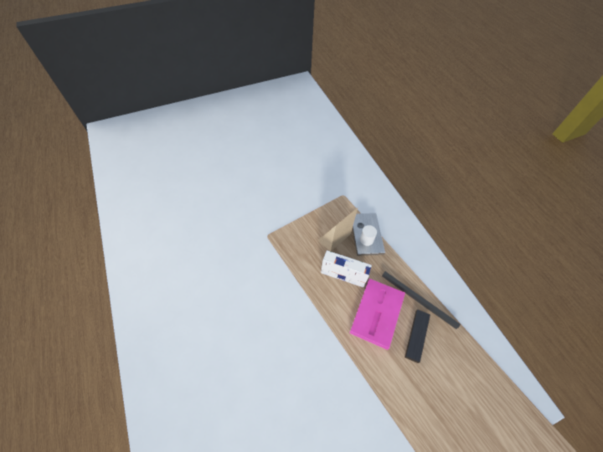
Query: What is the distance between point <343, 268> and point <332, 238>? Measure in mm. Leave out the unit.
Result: 68
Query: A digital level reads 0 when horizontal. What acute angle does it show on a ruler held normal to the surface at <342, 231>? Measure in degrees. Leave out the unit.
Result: 0
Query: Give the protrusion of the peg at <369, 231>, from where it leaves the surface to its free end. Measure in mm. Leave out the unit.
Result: 34
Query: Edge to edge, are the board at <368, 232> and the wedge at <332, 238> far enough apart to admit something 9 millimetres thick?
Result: No.
